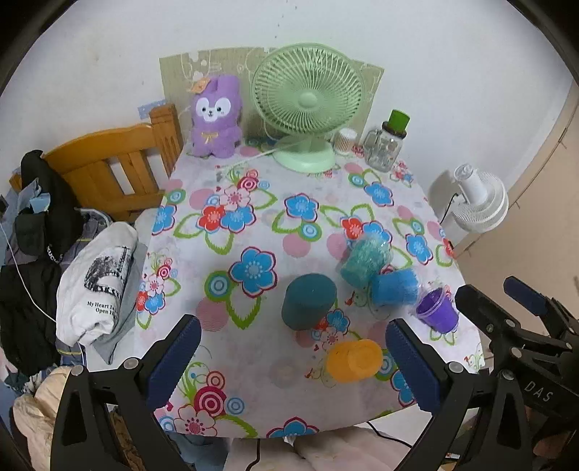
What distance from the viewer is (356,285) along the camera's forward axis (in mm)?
375

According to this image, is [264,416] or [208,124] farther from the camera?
[208,124]

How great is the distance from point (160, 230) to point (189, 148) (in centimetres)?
30.0

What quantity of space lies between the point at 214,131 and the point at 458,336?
2.427 feet

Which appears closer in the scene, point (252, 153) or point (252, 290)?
point (252, 290)

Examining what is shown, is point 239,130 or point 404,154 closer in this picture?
point 239,130

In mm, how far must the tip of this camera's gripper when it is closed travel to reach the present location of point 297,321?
171

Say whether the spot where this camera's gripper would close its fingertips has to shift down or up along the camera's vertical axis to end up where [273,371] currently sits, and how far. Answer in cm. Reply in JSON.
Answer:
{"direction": "down", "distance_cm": 14.7}

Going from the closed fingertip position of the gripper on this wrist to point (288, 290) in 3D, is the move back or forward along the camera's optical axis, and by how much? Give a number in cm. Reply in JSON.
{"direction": "forward", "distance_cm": 13.6}

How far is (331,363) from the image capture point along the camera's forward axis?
28.5 cm

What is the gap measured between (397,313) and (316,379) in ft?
0.637

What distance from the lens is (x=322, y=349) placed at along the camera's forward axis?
330 mm

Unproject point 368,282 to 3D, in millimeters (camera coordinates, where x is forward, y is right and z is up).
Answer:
(366, 133, -51)

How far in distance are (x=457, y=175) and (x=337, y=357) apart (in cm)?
80.9

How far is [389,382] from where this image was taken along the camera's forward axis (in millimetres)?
307

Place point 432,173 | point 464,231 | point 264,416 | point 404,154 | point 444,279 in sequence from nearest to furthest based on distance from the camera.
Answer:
1. point 264,416
2. point 444,279
3. point 404,154
4. point 432,173
5. point 464,231

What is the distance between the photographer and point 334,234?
1.471 ft

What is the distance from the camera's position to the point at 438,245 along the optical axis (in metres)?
0.474

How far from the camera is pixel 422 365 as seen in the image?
0.233 ft

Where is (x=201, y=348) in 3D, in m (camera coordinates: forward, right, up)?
(0.307, -0.143, -0.151)

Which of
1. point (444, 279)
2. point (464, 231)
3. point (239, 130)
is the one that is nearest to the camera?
point (444, 279)

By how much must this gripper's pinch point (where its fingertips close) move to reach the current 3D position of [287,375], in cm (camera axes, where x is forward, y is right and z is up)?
(17.3, -0.6, -15.3)

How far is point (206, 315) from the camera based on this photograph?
0.336 metres

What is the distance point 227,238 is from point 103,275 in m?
0.362

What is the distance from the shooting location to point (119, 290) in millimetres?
426

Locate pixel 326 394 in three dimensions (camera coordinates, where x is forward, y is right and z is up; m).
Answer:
(0.293, 0.055, -0.220)

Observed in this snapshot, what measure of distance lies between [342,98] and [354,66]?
250mm
